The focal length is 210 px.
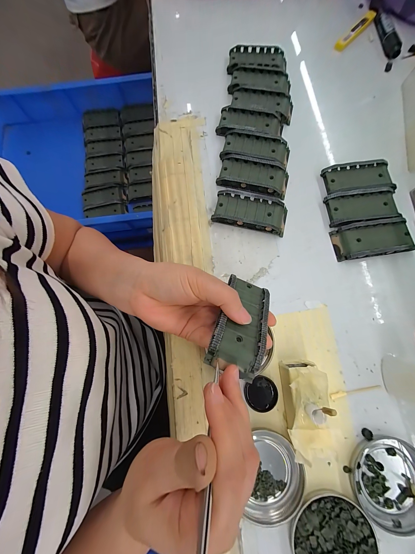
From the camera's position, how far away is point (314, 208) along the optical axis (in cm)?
29.5

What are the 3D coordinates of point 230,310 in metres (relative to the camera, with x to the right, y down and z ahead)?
(0.019, 0.028, 0.176)

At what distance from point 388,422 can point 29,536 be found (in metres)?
0.327

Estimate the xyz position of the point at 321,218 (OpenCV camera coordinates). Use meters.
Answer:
(0.159, -0.082, 0.291)

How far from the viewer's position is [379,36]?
1.198 feet

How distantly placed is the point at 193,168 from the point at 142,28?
0.687m

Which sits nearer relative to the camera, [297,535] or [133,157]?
[297,535]

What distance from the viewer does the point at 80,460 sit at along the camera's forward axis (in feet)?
0.552

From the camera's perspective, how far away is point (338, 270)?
0.270 m

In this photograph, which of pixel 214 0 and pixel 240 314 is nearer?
pixel 240 314

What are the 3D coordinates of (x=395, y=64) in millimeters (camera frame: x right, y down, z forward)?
(316, -358, 350)

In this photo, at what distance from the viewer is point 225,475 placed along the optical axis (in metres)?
0.108

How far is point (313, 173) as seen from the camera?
0.307 metres

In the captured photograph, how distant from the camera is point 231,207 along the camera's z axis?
279 mm

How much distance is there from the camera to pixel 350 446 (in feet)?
0.731

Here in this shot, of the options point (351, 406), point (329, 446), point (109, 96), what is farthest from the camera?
point (109, 96)

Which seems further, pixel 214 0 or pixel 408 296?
pixel 214 0

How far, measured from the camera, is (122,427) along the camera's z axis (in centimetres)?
23.6

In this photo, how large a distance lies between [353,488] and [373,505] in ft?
0.068

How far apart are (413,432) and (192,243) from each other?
32.5 cm

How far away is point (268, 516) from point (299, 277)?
249 millimetres

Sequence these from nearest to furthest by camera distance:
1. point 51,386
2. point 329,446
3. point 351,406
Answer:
1. point 51,386
2. point 329,446
3. point 351,406

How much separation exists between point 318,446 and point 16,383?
25.6 centimetres
